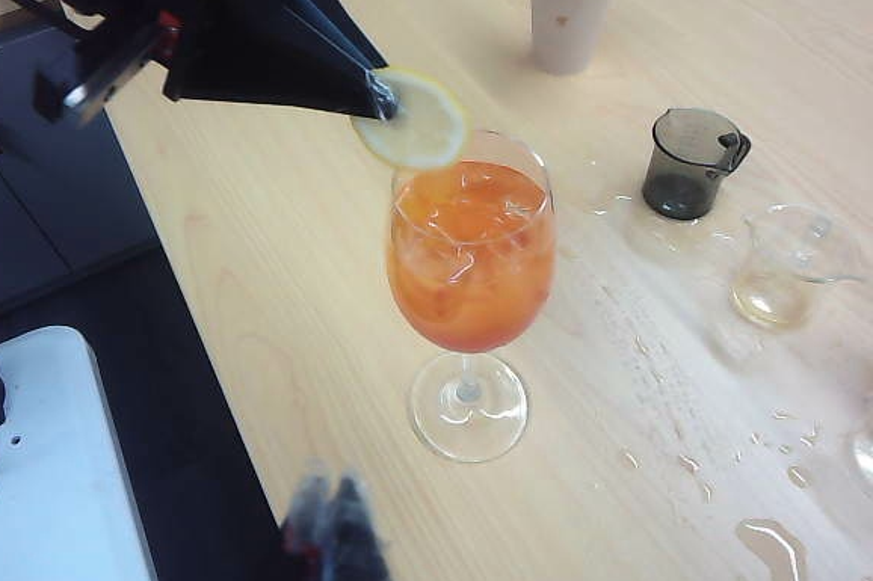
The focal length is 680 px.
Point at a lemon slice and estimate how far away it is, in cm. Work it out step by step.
Pixel: (425, 136)
Endpoints: (390, 164), (434, 81)
Apparent size = sqrt((434 - 390)^2 + (164 - 81)^2) = 94 px
Real size: about 3.8 cm
Depth = focal length * real size / apparent size = 680 * 3.8 / 94 = 27.5 cm
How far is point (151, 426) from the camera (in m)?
1.324
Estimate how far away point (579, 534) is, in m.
0.375
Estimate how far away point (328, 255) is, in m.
0.512
